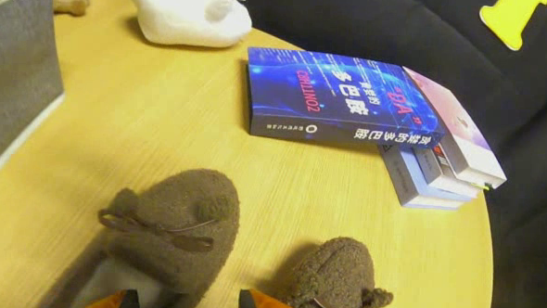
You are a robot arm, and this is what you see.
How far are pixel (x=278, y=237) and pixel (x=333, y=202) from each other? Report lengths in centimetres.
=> 8.9cm
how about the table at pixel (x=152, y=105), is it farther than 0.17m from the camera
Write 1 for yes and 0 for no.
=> 1
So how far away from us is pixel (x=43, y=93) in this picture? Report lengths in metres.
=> 0.237m
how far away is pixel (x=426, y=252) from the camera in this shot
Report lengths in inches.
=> 13.8in
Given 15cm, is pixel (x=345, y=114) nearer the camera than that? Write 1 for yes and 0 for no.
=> 0
